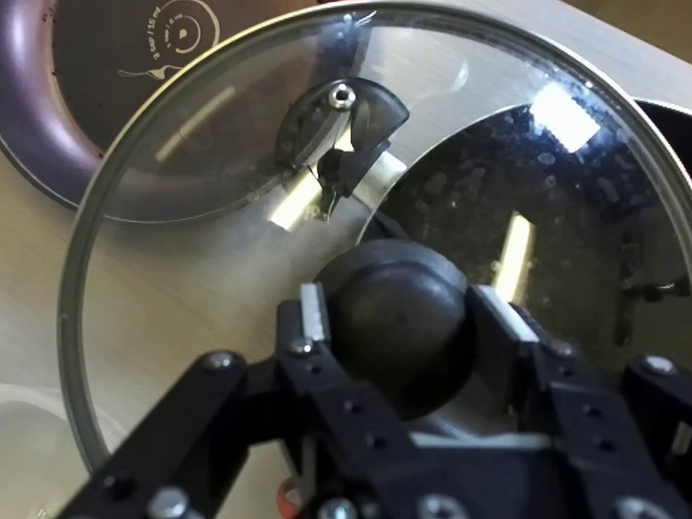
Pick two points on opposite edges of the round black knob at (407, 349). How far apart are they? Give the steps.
True size ~ 5.6 cm
Edge pixels: (382, 238), (423, 415)
Apparent size = sqrt((423 - 382)**2 + (415 - 238)**2) = 182 px
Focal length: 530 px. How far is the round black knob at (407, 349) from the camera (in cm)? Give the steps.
Distance = focal length * true size / apparent size = 530 * 5.6 / 182 = 16.3 cm
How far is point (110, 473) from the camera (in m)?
0.09
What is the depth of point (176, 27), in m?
0.42
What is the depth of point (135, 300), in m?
0.44
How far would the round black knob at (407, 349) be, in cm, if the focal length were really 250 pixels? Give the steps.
Distance = focal length * true size / apparent size = 250 * 5.6 / 182 = 7.7 cm
